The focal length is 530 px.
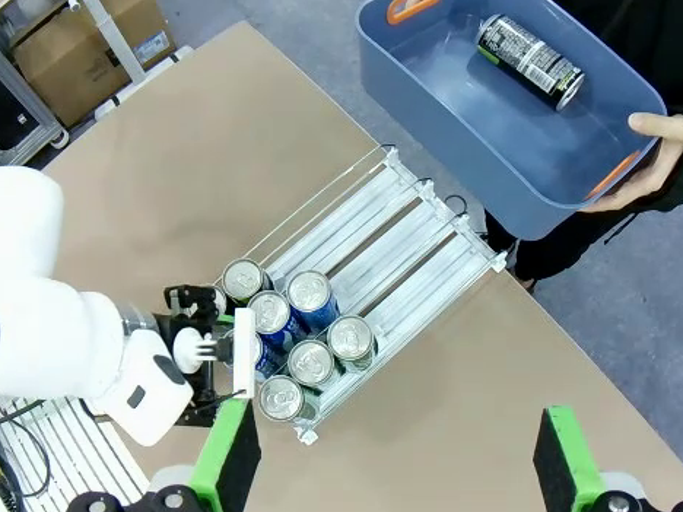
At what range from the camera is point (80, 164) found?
87.5 cm

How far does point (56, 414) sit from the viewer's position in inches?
33.87

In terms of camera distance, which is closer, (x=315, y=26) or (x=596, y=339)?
(x=596, y=339)

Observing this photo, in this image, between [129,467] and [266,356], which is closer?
[266,356]

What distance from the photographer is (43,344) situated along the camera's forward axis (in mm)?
319

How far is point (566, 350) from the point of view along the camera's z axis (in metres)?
0.688

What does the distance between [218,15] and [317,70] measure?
1.916ft

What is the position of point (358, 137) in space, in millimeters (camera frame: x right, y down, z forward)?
(25, -191, 834)

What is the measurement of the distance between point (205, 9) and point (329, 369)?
6.842ft

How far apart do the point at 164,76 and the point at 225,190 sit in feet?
0.973

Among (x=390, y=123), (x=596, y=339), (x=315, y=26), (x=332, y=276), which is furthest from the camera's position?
(x=315, y=26)

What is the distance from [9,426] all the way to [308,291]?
2.397 ft

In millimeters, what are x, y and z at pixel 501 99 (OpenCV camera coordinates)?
(172, -172, 537)

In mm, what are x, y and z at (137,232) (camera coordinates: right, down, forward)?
(-333, -39, 815)

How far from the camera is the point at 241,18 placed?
6.859 feet

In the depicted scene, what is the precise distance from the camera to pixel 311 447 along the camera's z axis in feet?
2.232

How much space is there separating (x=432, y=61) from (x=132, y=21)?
1.681 meters

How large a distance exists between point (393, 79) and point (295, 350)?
0.310 meters

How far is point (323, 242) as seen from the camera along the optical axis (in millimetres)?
772

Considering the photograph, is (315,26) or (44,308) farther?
(315,26)

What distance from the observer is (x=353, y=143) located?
830mm

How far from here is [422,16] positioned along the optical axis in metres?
0.536

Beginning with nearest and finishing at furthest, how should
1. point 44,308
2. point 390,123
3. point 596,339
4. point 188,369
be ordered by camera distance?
point 44,308
point 188,369
point 596,339
point 390,123
